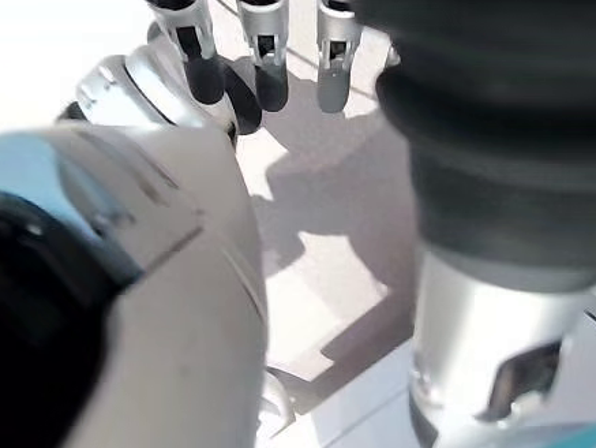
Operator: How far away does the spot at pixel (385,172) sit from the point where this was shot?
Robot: about 68.9cm
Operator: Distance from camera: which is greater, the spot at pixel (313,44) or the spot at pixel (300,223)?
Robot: the spot at pixel (300,223)
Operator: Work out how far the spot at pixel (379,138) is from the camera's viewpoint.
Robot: about 67.3cm
